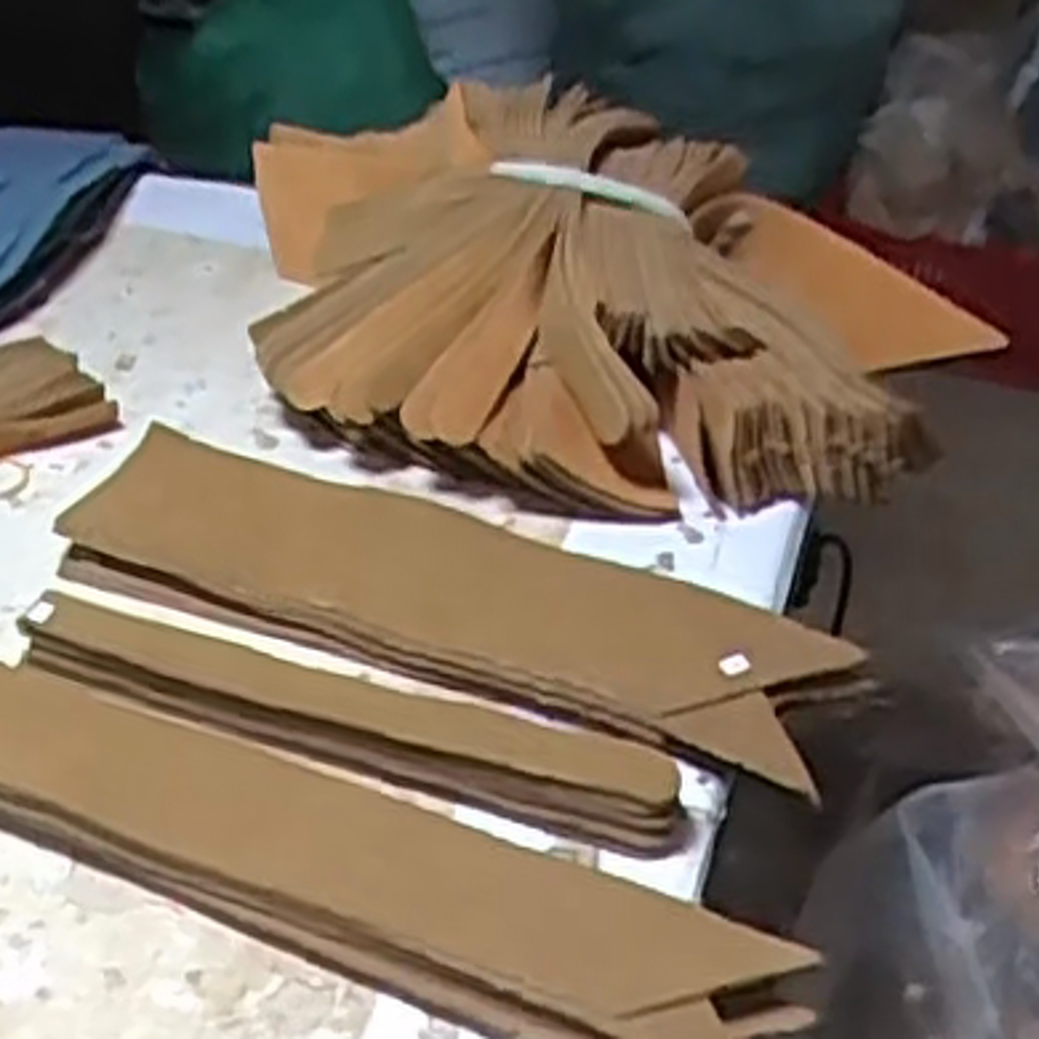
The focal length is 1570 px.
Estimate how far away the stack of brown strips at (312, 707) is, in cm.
44.0
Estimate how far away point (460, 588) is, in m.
0.472
